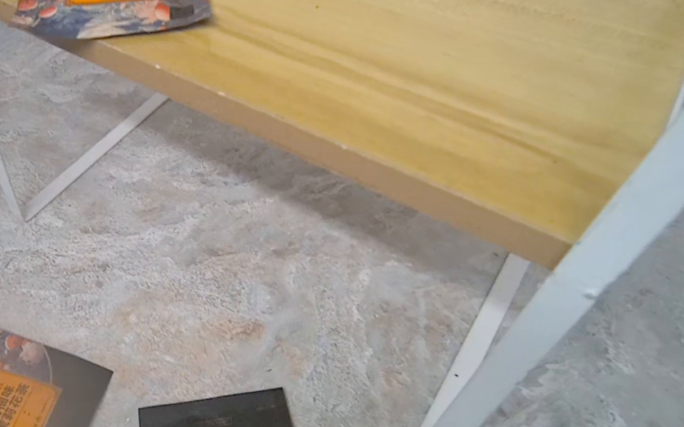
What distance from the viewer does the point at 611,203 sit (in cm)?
15.1

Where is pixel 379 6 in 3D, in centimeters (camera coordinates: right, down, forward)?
(1.1, -7.5, 23.8)

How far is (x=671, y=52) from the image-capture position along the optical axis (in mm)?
231

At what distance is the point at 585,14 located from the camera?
9.59 inches

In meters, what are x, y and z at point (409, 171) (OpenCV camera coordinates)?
(0.017, -0.011, 0.178)

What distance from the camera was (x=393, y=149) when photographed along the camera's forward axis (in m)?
0.184

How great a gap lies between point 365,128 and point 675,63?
10.6cm

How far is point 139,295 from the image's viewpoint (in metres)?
0.322

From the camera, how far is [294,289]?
1.135 feet

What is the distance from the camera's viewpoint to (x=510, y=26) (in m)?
0.235

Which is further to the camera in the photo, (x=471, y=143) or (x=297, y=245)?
(x=297, y=245)

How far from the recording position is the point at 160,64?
0.655 feet

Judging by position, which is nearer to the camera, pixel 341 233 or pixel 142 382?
pixel 142 382

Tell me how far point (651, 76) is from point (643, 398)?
0.606 feet

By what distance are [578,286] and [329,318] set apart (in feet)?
0.611

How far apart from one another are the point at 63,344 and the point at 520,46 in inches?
10.30

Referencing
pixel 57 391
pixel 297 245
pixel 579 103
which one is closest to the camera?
pixel 579 103

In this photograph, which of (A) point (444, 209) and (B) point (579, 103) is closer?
(A) point (444, 209)

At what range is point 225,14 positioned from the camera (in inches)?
8.95

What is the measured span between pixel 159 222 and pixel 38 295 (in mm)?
94

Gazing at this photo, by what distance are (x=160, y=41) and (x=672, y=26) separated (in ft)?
0.594

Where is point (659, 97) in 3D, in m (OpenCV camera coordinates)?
(0.092, -0.032, 0.213)

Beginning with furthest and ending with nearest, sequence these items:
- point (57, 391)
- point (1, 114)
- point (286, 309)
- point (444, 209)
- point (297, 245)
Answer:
point (1, 114) > point (297, 245) > point (286, 309) > point (57, 391) > point (444, 209)
